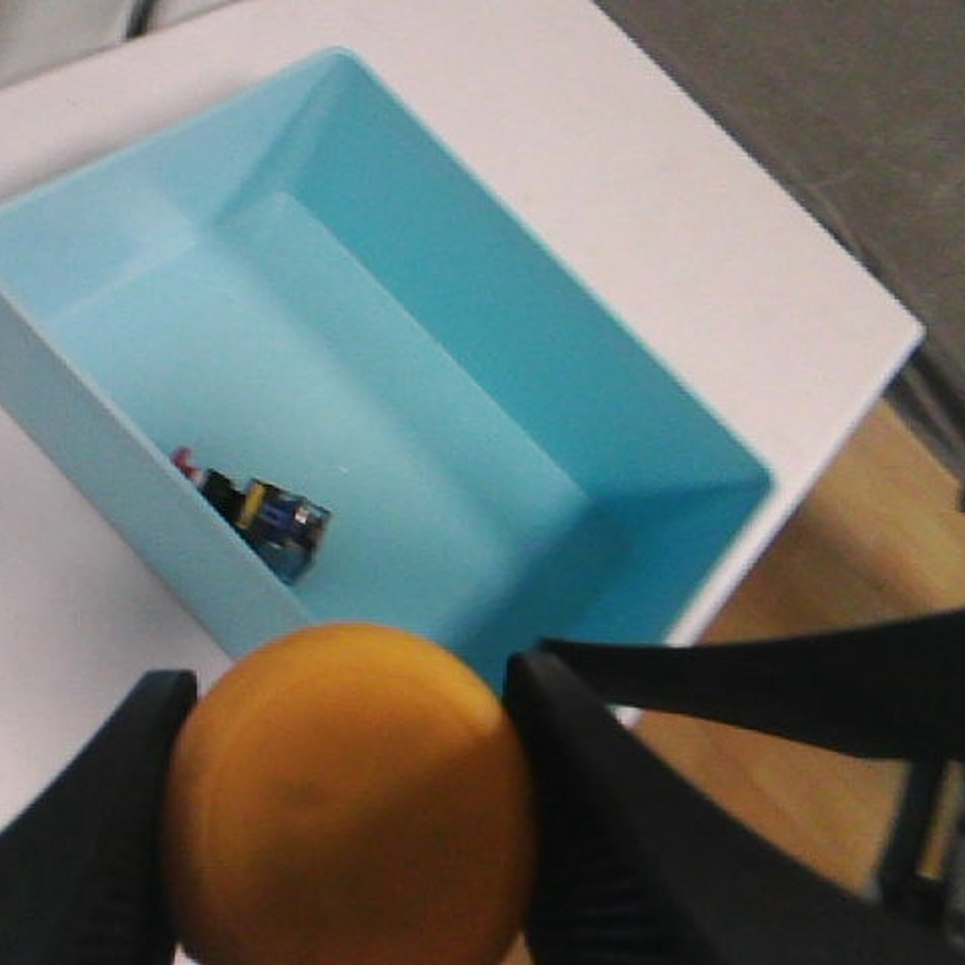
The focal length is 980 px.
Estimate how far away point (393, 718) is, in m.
0.091
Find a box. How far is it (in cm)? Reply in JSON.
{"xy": [280, 286], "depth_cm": 54.2}
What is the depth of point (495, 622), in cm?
50.4
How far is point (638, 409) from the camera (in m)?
0.504
